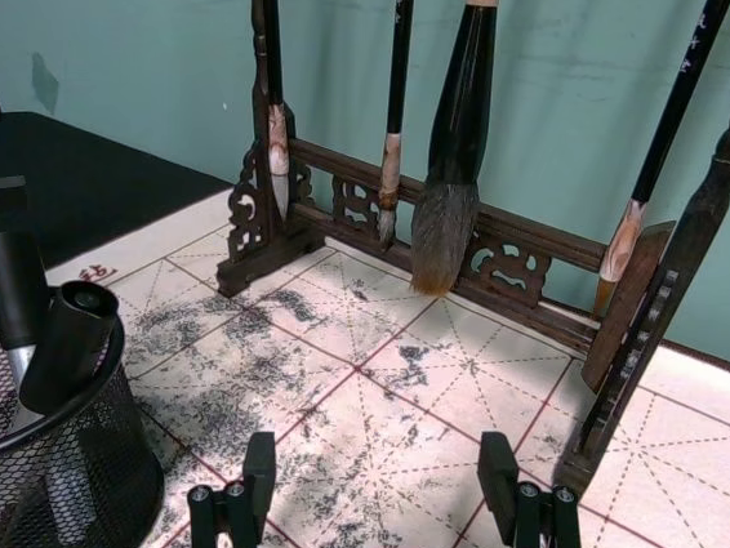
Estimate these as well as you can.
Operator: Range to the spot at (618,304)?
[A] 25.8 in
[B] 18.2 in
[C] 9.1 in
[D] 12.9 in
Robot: C
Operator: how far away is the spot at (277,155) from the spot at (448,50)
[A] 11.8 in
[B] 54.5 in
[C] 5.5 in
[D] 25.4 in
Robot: C
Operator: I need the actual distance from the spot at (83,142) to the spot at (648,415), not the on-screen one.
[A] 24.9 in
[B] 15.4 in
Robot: A
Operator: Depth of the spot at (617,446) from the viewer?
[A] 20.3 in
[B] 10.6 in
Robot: B
